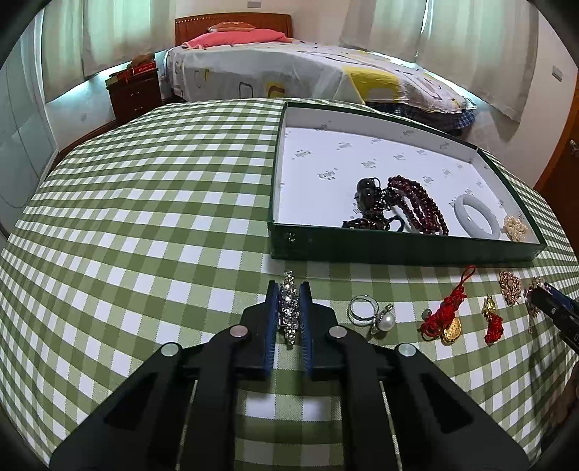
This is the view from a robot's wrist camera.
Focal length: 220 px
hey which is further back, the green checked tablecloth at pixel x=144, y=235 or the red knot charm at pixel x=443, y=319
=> The green checked tablecloth
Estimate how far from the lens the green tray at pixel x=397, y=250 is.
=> 13.2 cm
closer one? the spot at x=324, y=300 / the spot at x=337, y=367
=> The spot at x=337, y=367
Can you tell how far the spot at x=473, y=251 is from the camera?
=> 13.2 cm
